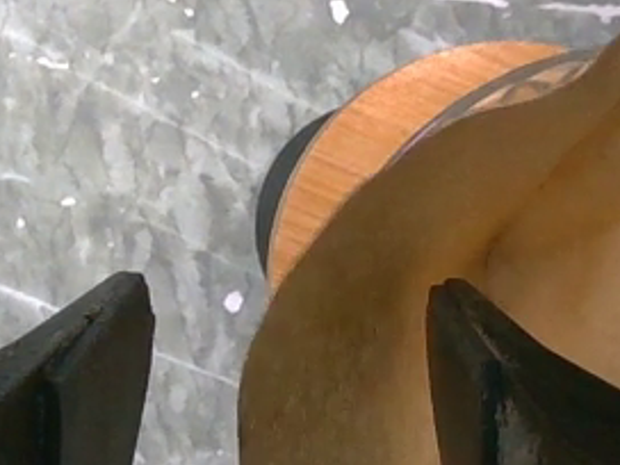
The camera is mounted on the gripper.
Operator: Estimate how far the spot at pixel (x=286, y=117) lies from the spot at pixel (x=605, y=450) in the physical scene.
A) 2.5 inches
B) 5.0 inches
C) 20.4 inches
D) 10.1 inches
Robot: D)
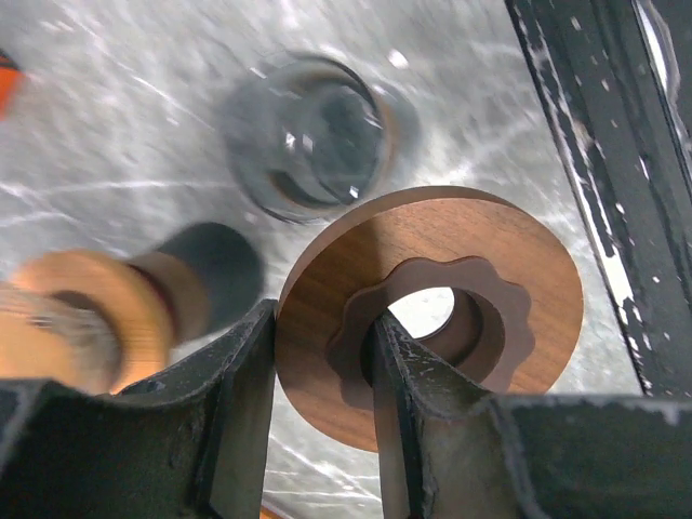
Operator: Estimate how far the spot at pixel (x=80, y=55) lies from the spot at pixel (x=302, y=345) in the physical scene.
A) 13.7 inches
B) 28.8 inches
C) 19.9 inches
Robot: A)
